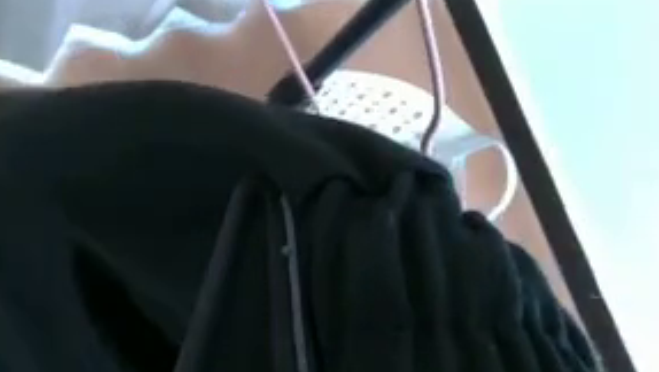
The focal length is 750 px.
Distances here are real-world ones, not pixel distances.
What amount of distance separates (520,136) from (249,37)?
670mm

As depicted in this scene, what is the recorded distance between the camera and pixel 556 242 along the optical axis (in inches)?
70.25

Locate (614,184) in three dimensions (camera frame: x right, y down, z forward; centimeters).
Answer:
(58.8, -0.1, 162.6)

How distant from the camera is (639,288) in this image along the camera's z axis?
1.64 m

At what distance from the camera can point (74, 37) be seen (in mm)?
1399

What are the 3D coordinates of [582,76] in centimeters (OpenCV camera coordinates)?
(51.6, -22.5, 161.7)

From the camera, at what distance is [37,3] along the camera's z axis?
1.12 m

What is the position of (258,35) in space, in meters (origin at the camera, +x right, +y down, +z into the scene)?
(-0.157, -0.320, 1.603)

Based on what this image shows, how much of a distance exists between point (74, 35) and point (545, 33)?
3.208 feet

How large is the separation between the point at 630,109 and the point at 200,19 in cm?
87.2

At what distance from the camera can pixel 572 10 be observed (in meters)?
1.59

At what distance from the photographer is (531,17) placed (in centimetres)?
167.8

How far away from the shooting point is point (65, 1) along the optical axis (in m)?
1.16

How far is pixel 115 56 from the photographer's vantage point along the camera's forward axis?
1.44m

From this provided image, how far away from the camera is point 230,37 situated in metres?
1.57
